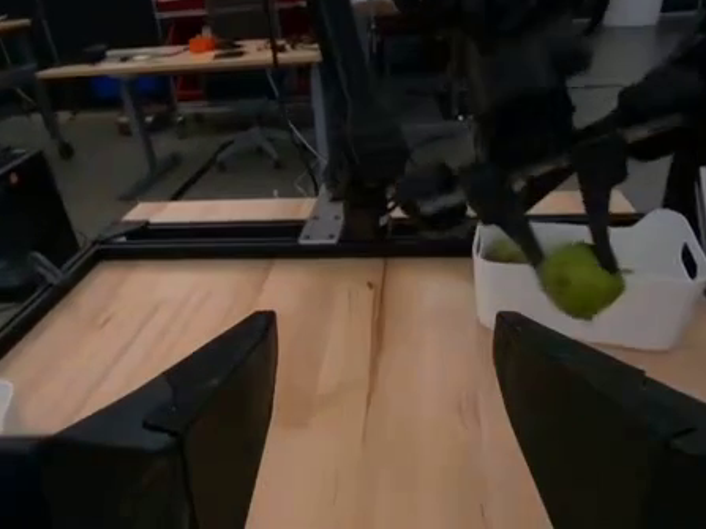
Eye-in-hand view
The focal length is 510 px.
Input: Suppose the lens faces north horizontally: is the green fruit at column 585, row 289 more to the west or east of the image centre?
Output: east
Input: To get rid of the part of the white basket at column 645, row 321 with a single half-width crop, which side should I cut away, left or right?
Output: right
